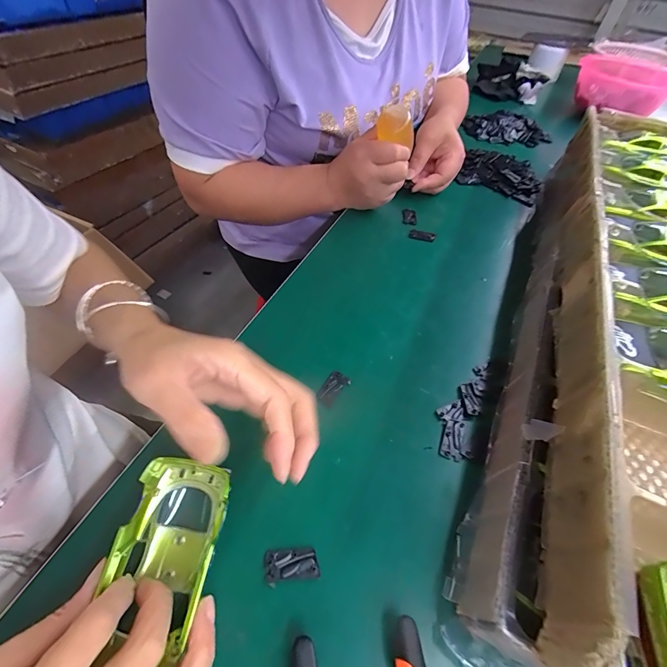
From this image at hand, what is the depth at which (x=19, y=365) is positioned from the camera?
230mm

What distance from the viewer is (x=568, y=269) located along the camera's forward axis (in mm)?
309

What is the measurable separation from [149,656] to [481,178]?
25.00 inches

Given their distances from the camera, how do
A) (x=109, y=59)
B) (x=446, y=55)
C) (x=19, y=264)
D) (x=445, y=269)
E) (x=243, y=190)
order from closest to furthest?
(x=19, y=264)
(x=445, y=269)
(x=243, y=190)
(x=446, y=55)
(x=109, y=59)

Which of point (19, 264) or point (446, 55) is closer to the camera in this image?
point (19, 264)

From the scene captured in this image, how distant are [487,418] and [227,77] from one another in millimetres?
460

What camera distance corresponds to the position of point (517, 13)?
132.7 cm

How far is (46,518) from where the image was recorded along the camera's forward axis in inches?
10.46

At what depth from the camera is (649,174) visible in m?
0.406

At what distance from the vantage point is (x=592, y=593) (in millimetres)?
146

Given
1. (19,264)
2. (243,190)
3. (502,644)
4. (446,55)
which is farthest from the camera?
(446,55)

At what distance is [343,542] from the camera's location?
233 mm

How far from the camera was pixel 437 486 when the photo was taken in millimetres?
261

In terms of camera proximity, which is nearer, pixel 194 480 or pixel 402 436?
pixel 194 480

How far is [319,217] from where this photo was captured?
1.948 ft

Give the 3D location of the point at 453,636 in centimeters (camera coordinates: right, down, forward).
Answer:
(6.8, 17.2, 19.8)

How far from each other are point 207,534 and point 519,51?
1357 mm

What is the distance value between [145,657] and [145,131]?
131.9 cm

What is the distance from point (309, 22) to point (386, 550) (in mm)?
555

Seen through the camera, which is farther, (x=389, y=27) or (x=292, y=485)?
(x=389, y=27)

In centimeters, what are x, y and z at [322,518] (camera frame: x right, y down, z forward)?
(-0.8, 12.8, 24.1)

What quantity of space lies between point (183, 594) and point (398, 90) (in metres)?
0.613

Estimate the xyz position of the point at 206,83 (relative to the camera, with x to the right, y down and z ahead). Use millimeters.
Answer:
(-149, -293, 407)
